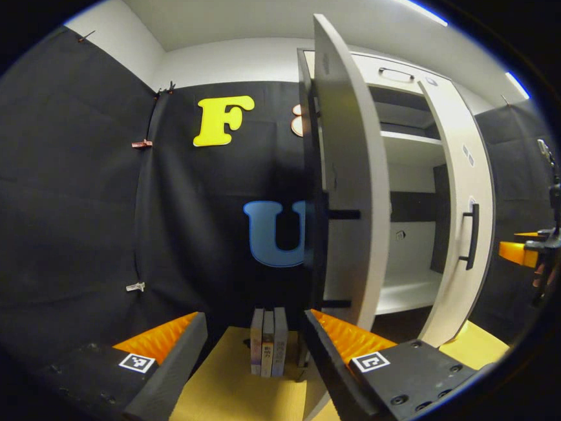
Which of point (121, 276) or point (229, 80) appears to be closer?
point (121, 276)

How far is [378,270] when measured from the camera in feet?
0.477

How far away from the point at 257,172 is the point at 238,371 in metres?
0.885

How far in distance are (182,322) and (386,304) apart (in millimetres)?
474

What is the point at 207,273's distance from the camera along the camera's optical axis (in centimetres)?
82.5

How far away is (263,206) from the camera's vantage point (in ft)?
2.854

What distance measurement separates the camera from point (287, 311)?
2.816 ft

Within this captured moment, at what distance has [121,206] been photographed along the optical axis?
62.4 centimetres

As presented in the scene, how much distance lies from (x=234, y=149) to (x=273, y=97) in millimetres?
388

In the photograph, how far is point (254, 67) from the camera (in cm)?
92.5

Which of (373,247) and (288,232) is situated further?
(288,232)

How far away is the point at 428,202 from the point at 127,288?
1236 millimetres

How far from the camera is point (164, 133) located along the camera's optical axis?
81.3cm

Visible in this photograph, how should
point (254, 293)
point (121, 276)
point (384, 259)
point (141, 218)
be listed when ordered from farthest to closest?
1. point (254, 293)
2. point (141, 218)
3. point (121, 276)
4. point (384, 259)

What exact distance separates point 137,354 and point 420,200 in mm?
858

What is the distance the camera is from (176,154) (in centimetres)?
81.9

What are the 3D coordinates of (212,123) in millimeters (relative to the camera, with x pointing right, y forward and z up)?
(-305, 858, 473)

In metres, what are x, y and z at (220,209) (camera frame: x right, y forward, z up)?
(-0.255, 0.847, 0.004)

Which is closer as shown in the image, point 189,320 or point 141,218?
point 189,320

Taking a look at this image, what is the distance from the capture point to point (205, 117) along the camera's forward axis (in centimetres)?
85.5

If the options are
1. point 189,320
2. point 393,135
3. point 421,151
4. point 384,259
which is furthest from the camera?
point 421,151

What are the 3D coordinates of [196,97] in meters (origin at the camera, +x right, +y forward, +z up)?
(-0.411, 0.863, 0.680)

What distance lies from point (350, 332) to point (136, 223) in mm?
879
